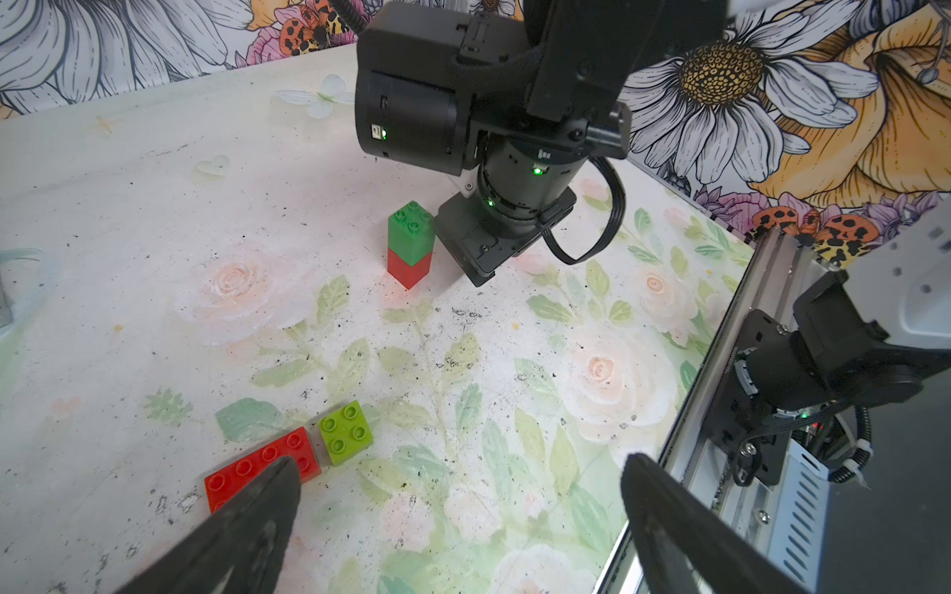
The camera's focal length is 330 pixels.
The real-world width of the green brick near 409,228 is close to 46 mm.
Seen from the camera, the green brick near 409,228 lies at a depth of 288 mm.
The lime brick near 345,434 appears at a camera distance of 243 mm.
